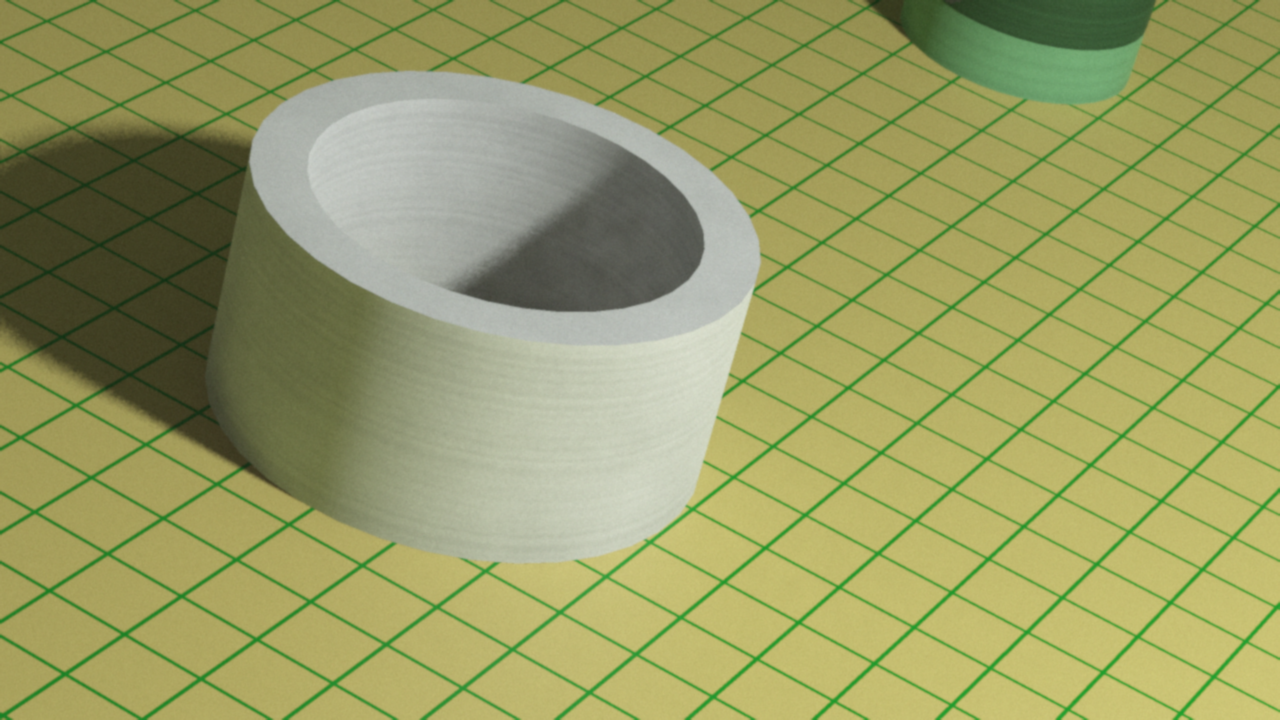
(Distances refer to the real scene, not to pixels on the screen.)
The distance of point (746,354) from point (1111,385) is about 8.2 centimetres.
The distance between the lens and point (542,404) is 66.7 centimetres.
Of point (396,482) and point (1111,385), nearest the camera position is point (396,482).
Seen from the camera, of point (746,354) and point (360,375) the further one is point (746,354).
Along the camera's viewing axis, point (413,219) is 74.2 centimetres out.
As the crow flies, point (413,219) to point (646,239) is 4.8 centimetres.
The range from the camera to point (646,239) is 73.0 centimetres.
